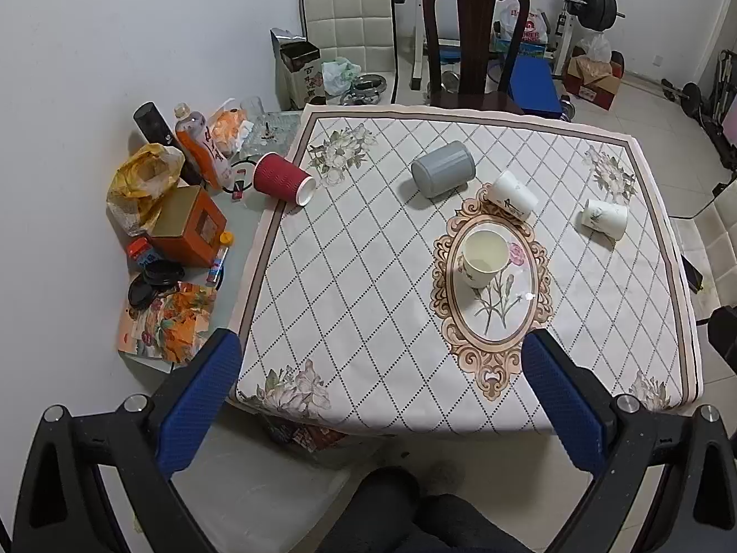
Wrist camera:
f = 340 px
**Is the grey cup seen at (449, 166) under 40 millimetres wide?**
No.

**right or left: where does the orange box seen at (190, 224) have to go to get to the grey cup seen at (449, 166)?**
Right.

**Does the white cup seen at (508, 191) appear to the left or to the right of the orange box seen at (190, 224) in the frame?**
Right.

